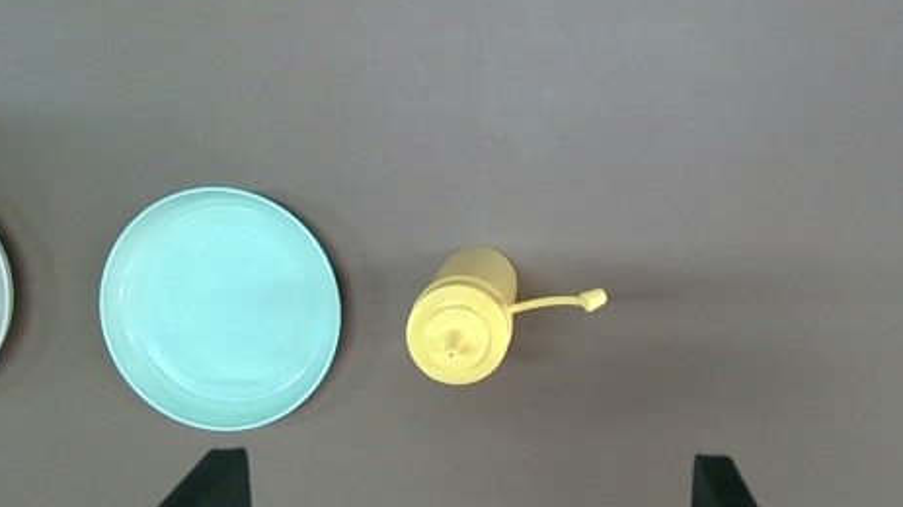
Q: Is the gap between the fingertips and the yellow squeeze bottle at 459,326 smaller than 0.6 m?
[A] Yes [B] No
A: [A] Yes
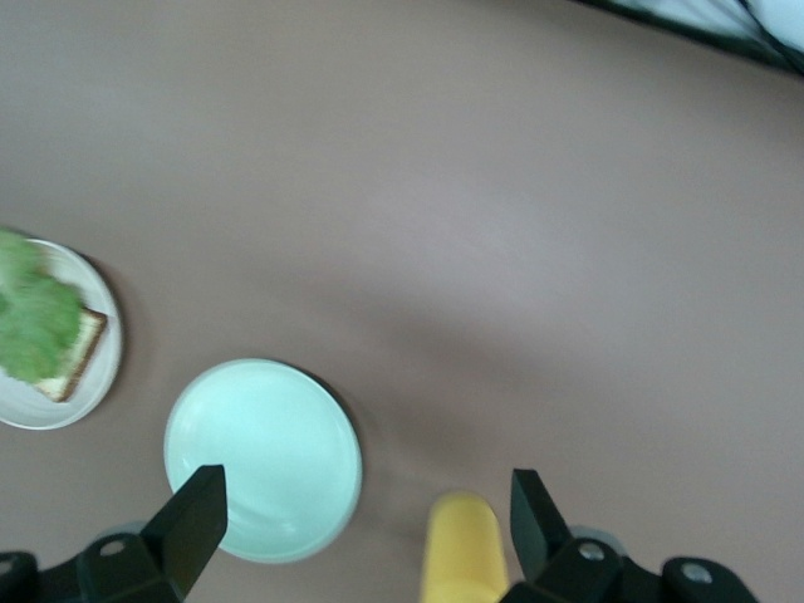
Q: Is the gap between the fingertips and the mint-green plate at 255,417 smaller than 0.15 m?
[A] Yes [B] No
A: [B] No
